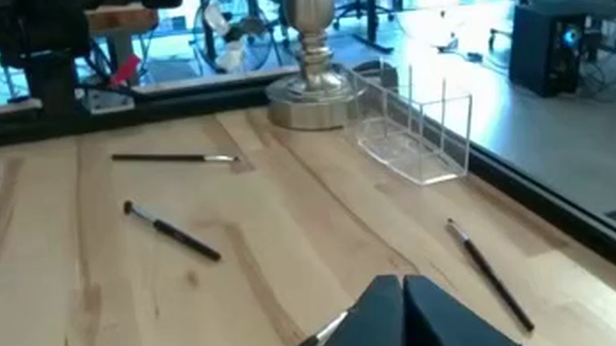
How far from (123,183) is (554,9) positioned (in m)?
3.362

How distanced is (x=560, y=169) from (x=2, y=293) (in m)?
2.458

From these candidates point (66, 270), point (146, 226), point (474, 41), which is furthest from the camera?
point (474, 41)

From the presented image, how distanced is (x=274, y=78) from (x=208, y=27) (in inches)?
133.05

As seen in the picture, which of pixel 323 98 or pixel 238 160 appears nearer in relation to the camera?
pixel 238 160

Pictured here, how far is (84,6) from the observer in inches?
21.16

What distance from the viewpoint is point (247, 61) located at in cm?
405.0

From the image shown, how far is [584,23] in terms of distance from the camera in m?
3.357

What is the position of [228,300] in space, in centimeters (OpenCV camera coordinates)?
(-5.2, 8.5, 38.6)

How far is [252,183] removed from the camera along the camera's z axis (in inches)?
21.78

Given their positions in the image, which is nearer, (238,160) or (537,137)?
(238,160)

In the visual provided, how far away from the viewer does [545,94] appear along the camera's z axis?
11.252 feet

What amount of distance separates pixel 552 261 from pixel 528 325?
81 millimetres

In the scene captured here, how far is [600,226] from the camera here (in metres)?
0.407

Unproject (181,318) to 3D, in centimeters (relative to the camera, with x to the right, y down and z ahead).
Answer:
(-7.9, 9.3, 37.2)

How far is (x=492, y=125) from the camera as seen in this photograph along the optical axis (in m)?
3.019

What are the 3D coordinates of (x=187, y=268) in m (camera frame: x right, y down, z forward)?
(-0.087, 0.070, 0.426)

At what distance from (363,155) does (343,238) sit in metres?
0.170

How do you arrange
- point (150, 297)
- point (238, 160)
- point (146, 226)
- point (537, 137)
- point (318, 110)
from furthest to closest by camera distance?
1. point (537, 137)
2. point (318, 110)
3. point (238, 160)
4. point (146, 226)
5. point (150, 297)

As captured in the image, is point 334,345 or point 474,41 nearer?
point 334,345

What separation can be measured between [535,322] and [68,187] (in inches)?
17.34

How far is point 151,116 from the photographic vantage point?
737 mm

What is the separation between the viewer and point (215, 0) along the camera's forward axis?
4.188m
